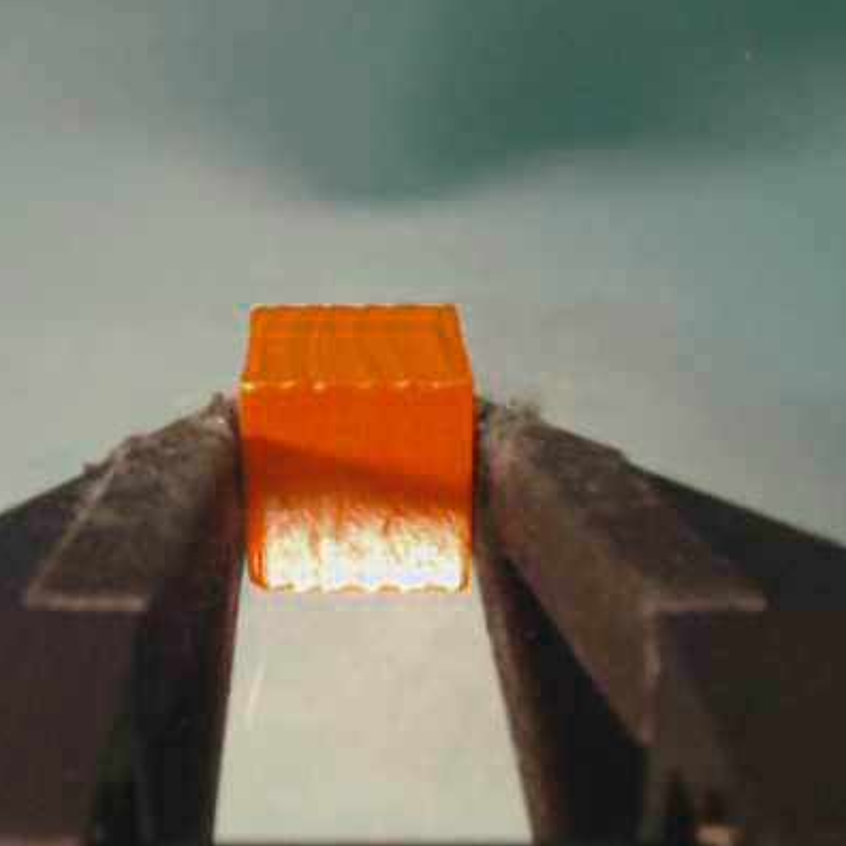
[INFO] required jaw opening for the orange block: 22 millimeters
